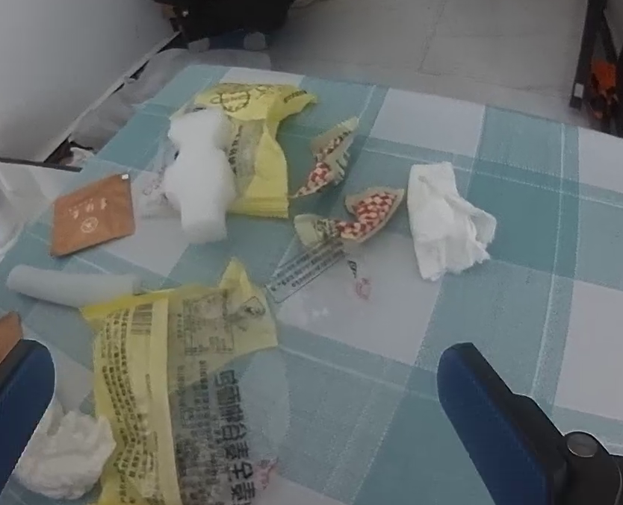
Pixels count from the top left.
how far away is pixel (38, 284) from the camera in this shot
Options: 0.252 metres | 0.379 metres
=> 0.252 metres
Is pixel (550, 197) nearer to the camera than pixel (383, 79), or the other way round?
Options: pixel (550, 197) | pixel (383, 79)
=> pixel (550, 197)
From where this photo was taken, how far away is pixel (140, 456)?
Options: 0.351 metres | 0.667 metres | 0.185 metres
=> 0.185 metres
